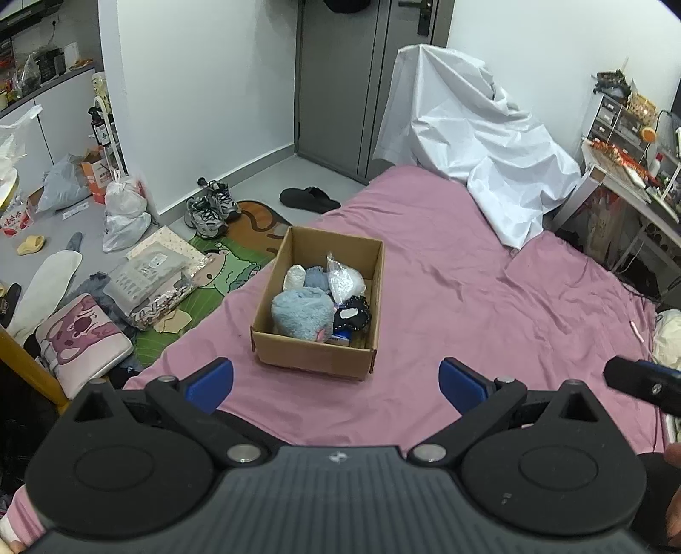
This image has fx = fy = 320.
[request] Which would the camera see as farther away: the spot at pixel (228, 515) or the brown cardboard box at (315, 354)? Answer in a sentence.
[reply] Out of the spot at pixel (228, 515) and the brown cardboard box at (315, 354), the one further from the camera is the brown cardboard box at (315, 354).
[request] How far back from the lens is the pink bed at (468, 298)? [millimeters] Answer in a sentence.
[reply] From the lens, the pink bed at (468, 298) is about 530 millimetres away.
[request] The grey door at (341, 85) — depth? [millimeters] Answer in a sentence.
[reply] Relative to the camera, the grey door at (341, 85) sits at a depth of 1328 millimetres.
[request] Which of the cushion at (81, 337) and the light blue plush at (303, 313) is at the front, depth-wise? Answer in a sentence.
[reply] Of the cushion at (81, 337) and the light blue plush at (303, 313), the lower depth value goes to the light blue plush.
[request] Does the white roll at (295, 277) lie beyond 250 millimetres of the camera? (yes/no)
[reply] Yes
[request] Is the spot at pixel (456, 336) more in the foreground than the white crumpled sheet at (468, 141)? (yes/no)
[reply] Yes
